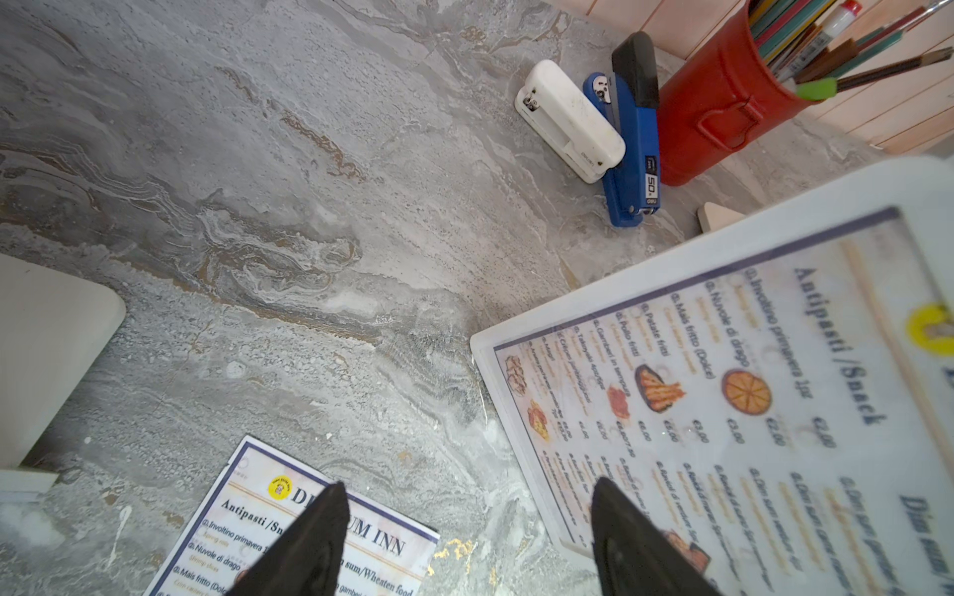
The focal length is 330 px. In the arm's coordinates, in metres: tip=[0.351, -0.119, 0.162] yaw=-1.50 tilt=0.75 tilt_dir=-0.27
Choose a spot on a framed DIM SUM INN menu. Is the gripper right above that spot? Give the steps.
Framed DIM SUM INN menu: pixel (723, 412)
Going straight down, the gripper lands at: (405, 431)
Gap right in the picture ≈ 0.109 m
Gap up in the picture ≈ 0.018 m
Picture right, in the arm's axes = (cos(yaw), sin(yaw)) = (cos(-1.50), sin(-1.50)) = (0.071, -0.997)
Picture up, in the arm's axes = (-sin(yaw), cos(yaw)) = (0.997, 0.071)
Move = gap right * picture right + gap up * picture up = 0.109 * (0.071, -0.997) + 0.018 * (0.997, 0.071) = (0.026, -0.107) m
Goal = tip + move = (0.351, -0.119) + (0.026, -0.107) = (0.377, -0.226) m
Length of the move = sqrt(0.026^2 + (-0.107)^2) = 0.110 m
Lined up (within 0.02 m)? 0.110 >= 0.02, so no
